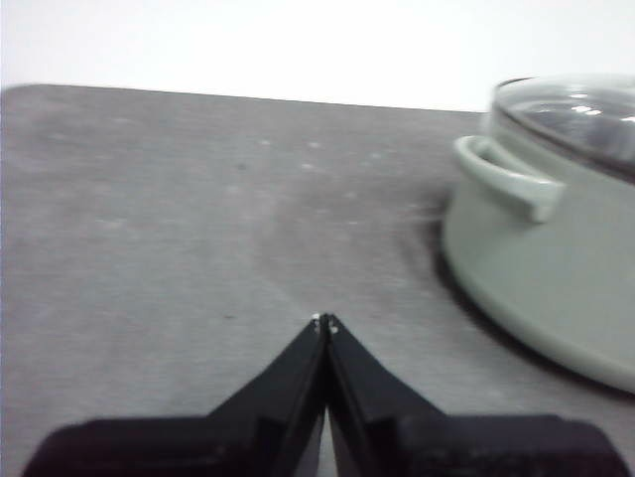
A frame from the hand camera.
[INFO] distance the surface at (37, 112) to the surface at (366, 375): 64.2 cm
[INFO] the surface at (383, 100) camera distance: 79.2 cm
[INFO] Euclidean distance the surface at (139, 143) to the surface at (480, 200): 40.7 cm
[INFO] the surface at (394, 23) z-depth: 72.4 cm
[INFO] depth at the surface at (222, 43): 69.5 cm
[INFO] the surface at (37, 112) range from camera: 57.8 cm
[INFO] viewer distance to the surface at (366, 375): 9.3 cm
